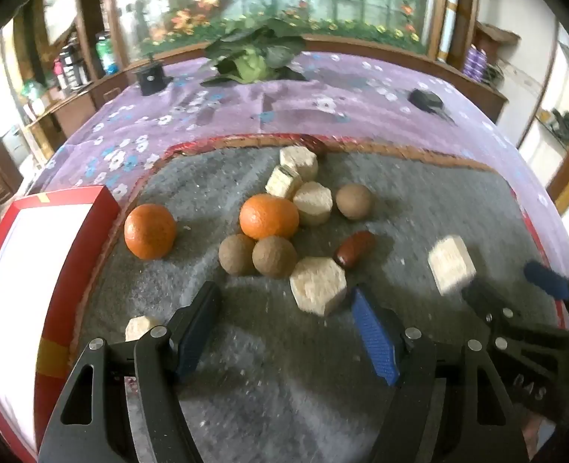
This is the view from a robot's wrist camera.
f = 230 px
The depth of point (373, 412) is 8 cm.
Measured in 3D, the distance from point (182, 192) to point (353, 325) is 15 cm.
Between point (160, 153) and point (173, 278), the object deeper in the scene is point (160, 153).
Along the camera's viewing axis, point (182, 192) is 16 cm out.
Point (183, 158) sits 19 cm from the camera.
